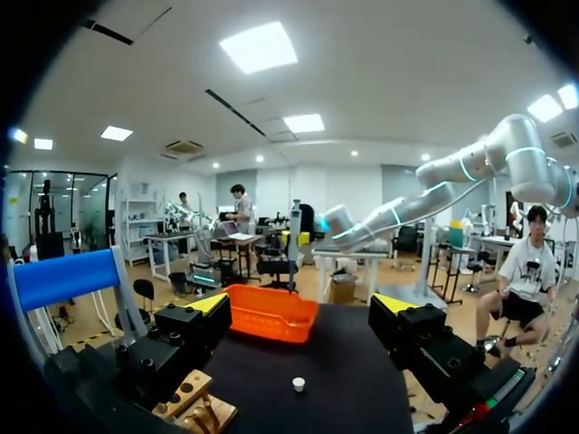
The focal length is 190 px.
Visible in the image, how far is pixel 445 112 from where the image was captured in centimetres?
182.5

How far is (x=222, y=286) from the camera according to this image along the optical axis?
2.496 metres

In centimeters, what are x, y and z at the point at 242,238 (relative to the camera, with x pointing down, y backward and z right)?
(17.3, -256.1, -76.0)

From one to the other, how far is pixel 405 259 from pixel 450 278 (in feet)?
5.010

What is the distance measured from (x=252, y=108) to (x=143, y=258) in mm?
3978

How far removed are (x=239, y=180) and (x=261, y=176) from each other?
80.9 centimetres

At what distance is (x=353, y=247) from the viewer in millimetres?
654

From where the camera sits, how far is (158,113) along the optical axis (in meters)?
1.914

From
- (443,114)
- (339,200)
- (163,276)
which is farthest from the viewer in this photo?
(339,200)

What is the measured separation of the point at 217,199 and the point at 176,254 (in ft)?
9.281

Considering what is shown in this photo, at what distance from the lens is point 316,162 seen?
16.988 ft

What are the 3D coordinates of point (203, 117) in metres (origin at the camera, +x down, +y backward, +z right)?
(-1.705, -2.417, -1.505)

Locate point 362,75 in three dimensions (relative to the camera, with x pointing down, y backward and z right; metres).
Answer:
(-1.671, -1.562, 0.710)

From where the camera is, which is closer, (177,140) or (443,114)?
(443,114)

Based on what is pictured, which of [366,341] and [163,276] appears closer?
[366,341]

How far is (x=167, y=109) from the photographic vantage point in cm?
190.6

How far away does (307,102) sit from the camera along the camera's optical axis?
7.481 ft

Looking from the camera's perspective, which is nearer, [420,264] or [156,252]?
[156,252]

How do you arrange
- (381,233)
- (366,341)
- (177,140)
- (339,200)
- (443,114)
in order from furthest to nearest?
(339,200)
(177,140)
(443,114)
(381,233)
(366,341)

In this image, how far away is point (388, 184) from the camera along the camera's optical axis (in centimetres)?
486.1

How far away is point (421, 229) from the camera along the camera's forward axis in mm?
4256

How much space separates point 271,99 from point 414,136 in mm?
2755

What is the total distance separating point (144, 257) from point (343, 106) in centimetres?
502.4
